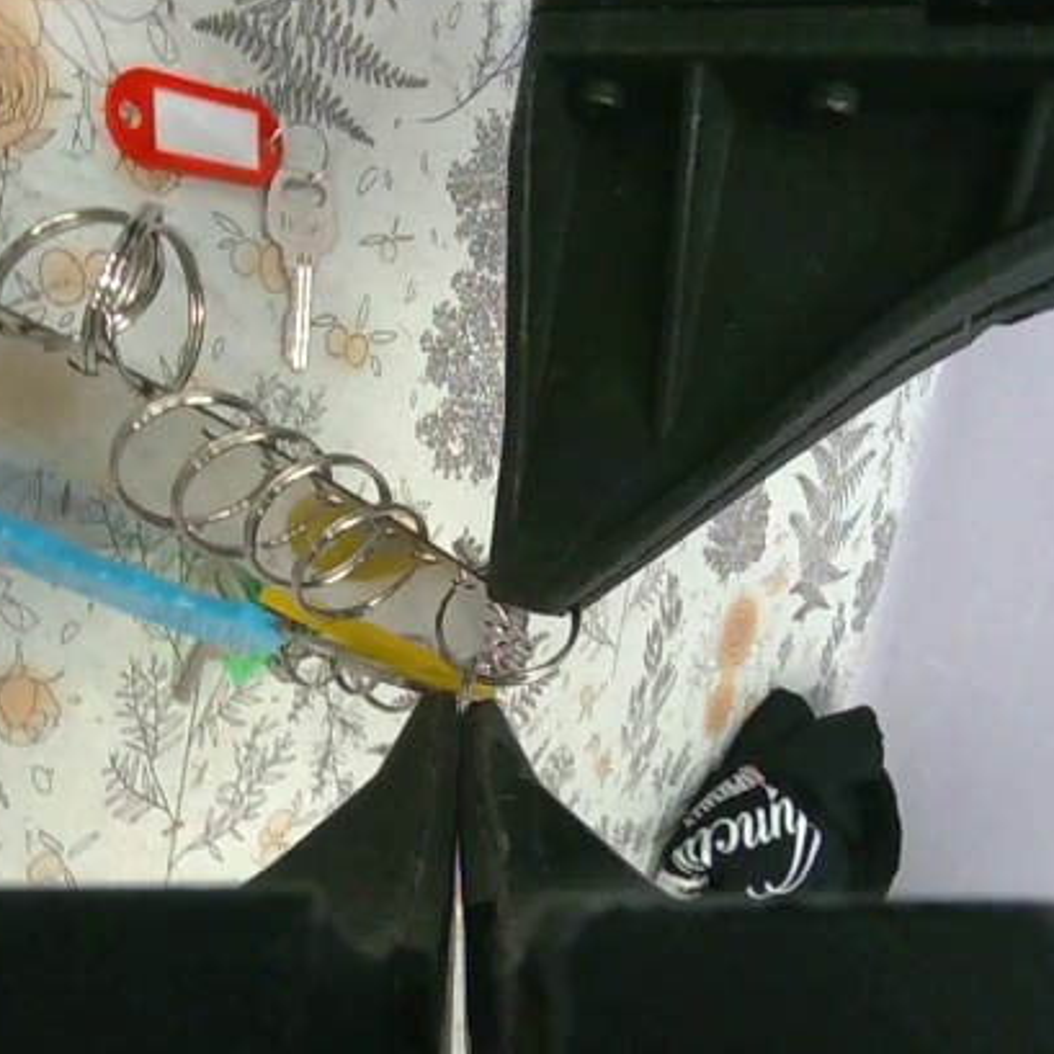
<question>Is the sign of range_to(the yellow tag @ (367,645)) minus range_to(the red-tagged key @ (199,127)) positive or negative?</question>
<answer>Negative.</answer>
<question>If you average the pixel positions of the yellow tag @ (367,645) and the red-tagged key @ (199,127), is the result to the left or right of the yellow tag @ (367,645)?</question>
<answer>Left.</answer>
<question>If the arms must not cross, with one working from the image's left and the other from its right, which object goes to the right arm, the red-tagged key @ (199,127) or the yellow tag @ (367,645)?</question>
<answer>The yellow tag.</answer>
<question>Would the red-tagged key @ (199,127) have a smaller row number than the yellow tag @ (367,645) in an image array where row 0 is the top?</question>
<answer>Yes.</answer>
